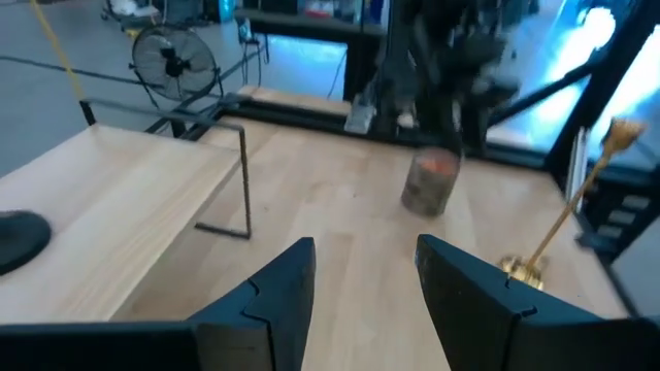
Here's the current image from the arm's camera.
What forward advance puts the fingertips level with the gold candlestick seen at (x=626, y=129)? Roughly 22.0 cm ahead of the tips.
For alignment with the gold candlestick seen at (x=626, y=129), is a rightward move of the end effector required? yes
